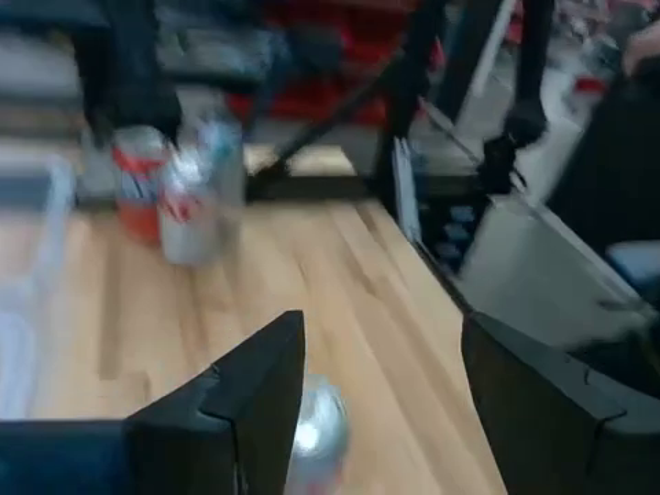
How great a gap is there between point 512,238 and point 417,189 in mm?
1949

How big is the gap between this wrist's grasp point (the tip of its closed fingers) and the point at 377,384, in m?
0.360

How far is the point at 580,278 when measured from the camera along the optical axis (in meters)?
2.295

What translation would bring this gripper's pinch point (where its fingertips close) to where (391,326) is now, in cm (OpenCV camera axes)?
(5.8, 7.2, 40.7)

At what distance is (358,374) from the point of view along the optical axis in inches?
17.83

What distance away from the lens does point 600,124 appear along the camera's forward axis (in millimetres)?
2320

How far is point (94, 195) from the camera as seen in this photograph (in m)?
0.591

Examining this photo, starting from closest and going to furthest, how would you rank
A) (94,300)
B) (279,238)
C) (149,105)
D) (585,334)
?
(94,300) → (149,105) → (279,238) → (585,334)

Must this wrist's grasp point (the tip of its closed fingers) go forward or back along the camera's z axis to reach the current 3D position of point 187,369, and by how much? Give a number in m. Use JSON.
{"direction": "forward", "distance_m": 0.316}

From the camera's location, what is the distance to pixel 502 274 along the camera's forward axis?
219.7cm

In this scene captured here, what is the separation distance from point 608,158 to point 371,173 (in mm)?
2089

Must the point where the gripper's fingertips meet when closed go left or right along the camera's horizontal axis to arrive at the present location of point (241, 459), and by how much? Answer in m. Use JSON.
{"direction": "left", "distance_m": 0.026}

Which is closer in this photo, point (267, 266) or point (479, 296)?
point (267, 266)

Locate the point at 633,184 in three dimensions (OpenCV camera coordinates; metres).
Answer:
(1.502, -0.309, 2.142)

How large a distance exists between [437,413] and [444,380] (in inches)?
1.74

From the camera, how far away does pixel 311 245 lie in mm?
614

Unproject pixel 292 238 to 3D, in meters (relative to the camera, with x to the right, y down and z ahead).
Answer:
(-0.052, -0.012, 0.621)

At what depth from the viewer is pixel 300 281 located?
0.552 m

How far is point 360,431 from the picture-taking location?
402mm

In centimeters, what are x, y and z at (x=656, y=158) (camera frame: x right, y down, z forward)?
(153.2, -41.6, 202.4)

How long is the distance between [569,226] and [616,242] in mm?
326

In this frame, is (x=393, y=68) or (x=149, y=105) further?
(x=393, y=68)

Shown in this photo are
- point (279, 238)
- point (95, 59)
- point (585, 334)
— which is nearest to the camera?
point (279, 238)

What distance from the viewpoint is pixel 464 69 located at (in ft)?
10.060

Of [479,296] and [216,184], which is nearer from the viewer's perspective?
[216,184]

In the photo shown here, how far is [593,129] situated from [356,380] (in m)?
2.505

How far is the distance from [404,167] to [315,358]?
1.166 ft
